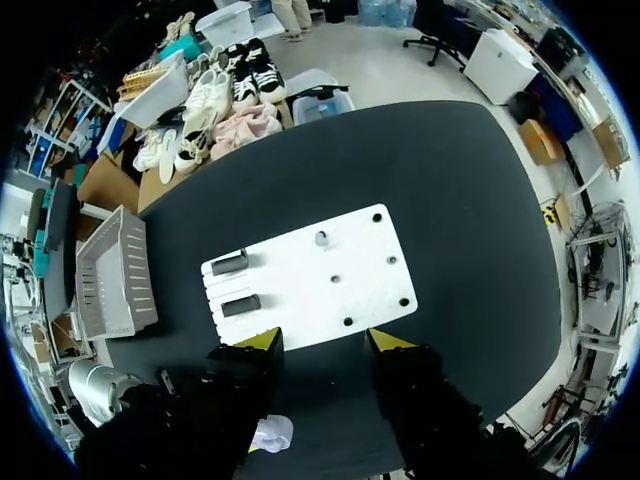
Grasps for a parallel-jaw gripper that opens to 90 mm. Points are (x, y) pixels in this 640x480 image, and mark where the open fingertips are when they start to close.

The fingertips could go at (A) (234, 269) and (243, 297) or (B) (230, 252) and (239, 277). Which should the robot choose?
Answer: B

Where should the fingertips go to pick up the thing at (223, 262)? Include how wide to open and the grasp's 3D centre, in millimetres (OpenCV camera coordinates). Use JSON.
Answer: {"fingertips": [[230, 251], [238, 278]], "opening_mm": 43, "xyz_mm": [-130, 20, 287]}

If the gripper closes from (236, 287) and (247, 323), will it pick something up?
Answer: Yes

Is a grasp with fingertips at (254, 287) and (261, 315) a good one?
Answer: Yes

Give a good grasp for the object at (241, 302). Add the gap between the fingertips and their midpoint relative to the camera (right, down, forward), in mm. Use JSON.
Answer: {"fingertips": [[240, 290], [249, 318]], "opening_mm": 42, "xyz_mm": [-114, 77, 280]}

